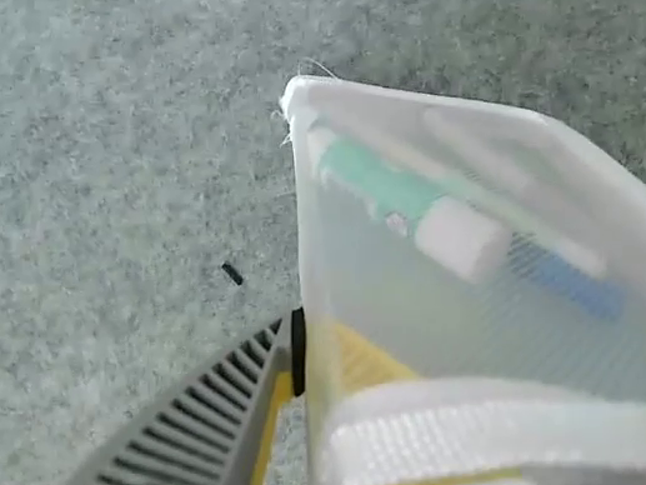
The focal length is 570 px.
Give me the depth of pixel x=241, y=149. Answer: about 0.270 meters
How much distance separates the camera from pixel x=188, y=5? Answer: about 0.270 meters
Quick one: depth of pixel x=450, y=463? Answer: about 0.066 meters
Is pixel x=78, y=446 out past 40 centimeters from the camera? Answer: no
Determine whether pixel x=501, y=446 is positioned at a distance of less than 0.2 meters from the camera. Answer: yes
